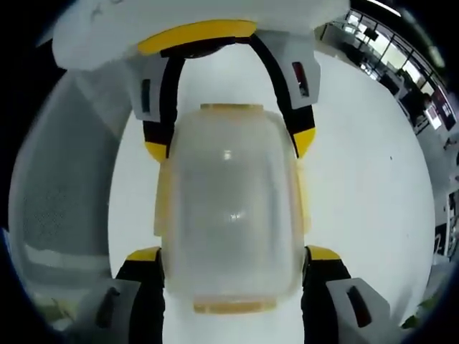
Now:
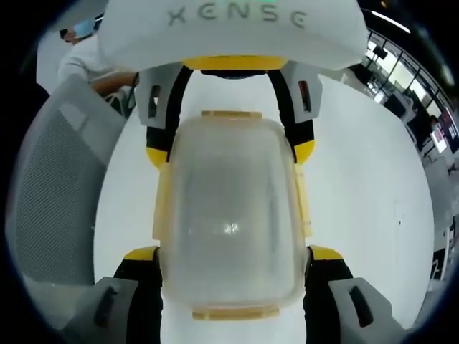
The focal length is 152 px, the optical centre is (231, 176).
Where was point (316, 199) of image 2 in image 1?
hidden
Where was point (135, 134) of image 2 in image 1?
hidden
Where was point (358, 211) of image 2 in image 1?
[348, 136]
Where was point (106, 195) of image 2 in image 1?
[130, 131]
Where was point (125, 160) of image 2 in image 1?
hidden
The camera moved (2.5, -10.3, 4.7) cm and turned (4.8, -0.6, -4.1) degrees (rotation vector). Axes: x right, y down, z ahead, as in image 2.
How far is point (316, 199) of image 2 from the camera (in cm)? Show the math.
Match in image 1: hidden, so can't triangulate
Depth ≈ 19.1 cm
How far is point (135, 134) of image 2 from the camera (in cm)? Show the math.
Match in image 1: hidden, so can't triangulate
Depth ≈ 22.2 cm
